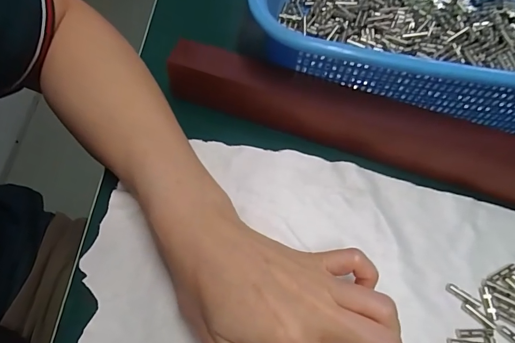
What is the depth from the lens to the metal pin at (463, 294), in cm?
22.1
